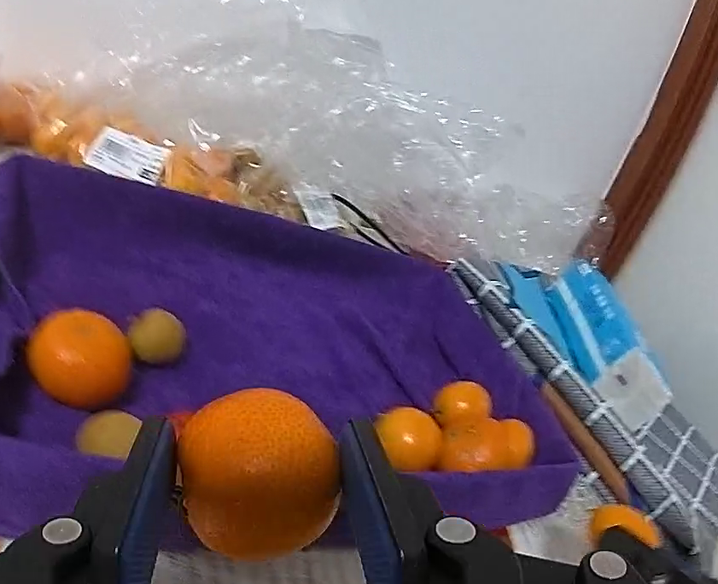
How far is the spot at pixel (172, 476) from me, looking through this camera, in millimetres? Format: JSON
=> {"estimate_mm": 105}
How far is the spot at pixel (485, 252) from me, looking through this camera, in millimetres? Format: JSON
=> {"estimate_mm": 499}
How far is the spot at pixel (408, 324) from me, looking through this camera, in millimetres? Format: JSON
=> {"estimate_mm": 378}
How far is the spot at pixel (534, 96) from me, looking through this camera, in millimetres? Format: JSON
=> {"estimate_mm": 586}
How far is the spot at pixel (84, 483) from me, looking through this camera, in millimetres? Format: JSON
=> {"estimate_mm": 132}
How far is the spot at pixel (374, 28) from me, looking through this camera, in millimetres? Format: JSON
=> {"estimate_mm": 475}
